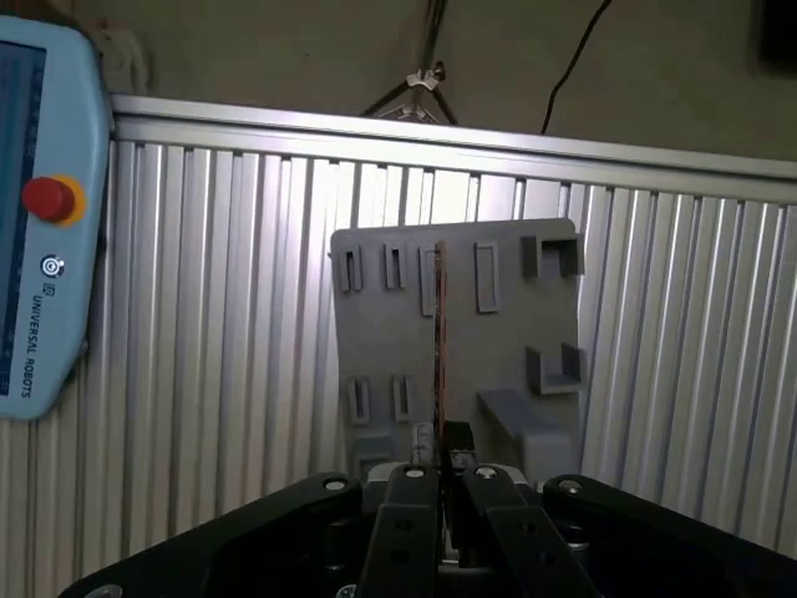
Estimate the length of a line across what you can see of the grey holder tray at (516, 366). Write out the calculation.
Real span ≈ 19.7 cm
Edge pixels: (339, 358), (577, 347)
Apparent span = √((577 - 339)² + (358 - 347)²) = 238 px
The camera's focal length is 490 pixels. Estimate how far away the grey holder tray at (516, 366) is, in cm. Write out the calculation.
Depth = focal length × real span / apparent span = 490 × 19.7 / 238 = 40.6 cm
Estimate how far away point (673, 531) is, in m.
0.091
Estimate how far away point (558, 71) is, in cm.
118.9
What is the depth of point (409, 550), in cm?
8.0
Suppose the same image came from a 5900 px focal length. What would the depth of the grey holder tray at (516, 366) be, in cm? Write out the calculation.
Depth = focal length × real span / apparent span = 5900 × 19.7 / 238 = 488.4 cm
